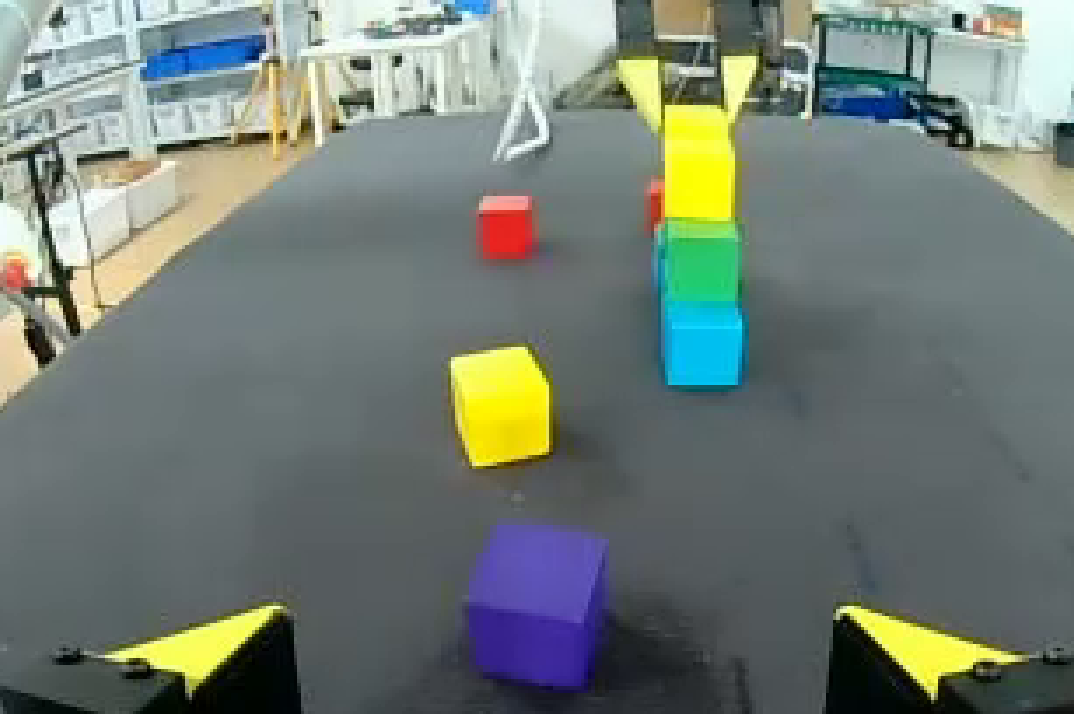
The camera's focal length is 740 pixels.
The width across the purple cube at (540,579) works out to 32 mm.
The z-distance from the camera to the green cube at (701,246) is 300 mm.
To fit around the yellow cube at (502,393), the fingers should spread 32 mm.
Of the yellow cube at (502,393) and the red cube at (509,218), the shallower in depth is the yellow cube.
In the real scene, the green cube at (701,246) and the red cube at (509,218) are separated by 162 mm, point to point.
